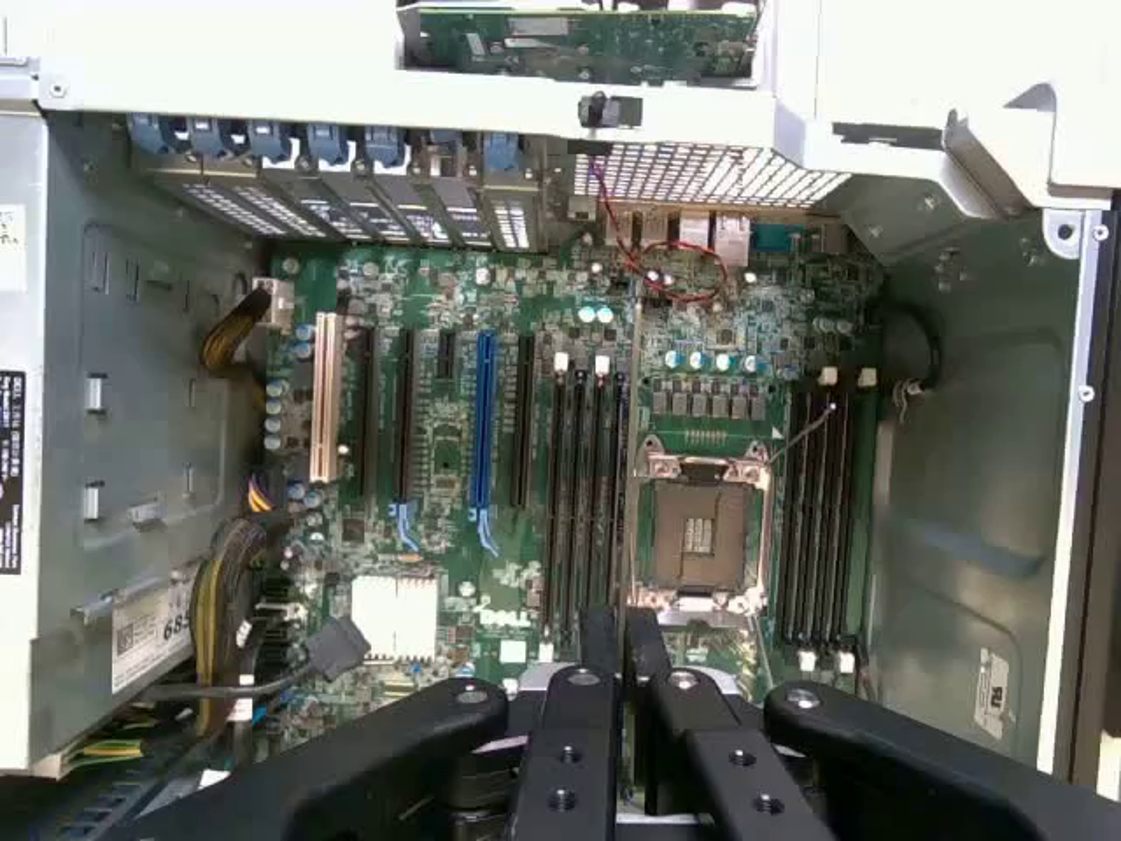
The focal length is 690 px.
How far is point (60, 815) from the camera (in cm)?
27.8
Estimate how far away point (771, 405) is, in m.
0.362
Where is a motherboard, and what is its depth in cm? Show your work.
Position in the image: (515, 442)
Edge pixels: (256, 498), (858, 474)
Size in pixels = sqrt((858 - 256)^2 + (498 - 474)^2) = 602 px
Actual size: about 30.3 cm
Distance = focal length * actual size / size in pixels = 690 * 30.3 / 602 = 34.7 cm
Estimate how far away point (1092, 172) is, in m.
0.213
